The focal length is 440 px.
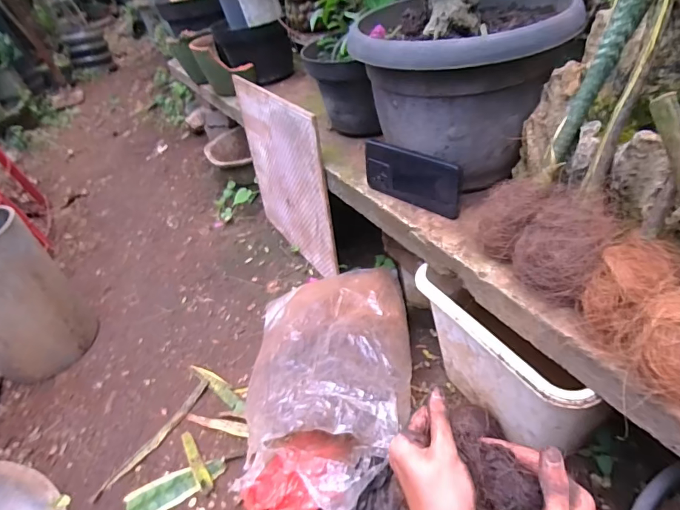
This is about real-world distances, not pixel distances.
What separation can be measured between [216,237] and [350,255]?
43.0cm

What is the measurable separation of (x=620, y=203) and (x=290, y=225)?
0.759 meters

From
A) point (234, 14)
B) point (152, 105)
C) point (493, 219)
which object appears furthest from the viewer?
point (152, 105)

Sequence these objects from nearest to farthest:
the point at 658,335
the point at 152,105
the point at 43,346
the point at 658,335, the point at 43,346, the point at 152,105

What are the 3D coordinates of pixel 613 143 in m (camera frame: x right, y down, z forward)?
(0.271, -0.110, 0.434)

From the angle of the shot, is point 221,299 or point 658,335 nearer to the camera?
point 658,335

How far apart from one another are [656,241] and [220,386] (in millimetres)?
731

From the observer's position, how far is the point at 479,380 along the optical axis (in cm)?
63.7

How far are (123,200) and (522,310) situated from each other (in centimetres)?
144.5

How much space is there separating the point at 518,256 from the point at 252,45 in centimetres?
99.1

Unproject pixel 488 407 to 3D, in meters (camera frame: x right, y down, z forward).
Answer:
(0.222, 0.229, 0.655)

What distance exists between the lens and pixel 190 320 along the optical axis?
40.08 inches

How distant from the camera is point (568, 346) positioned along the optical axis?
0.454 meters

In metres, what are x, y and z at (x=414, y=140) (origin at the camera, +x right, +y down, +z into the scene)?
(0.104, -0.160, 0.615)

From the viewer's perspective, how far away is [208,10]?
1293mm

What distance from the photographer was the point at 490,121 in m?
0.553

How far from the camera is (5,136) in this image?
193.3 centimetres

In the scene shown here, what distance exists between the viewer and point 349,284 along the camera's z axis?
2.668 ft

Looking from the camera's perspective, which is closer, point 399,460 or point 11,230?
point 399,460

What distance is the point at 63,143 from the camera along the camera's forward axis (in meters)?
1.972

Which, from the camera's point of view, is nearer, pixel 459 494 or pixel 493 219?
pixel 459 494

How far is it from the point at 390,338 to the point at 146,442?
1.586 feet

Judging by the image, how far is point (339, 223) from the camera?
1045mm
